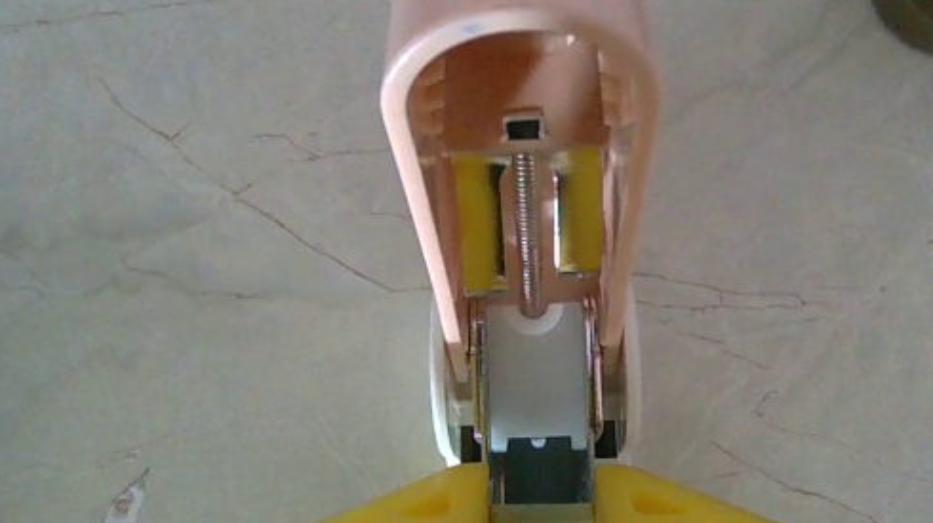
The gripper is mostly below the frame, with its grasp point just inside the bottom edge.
In which direction and by how much should the end effector translate sideways to align with the pink stapler at (522, 128)?

Left: 0.002 metres.

In the wrist camera, up or down from the end effector centerline, how far is the pink stapler at (522, 128)?
A. down: 0.050 metres
B. up: 0.050 metres

B

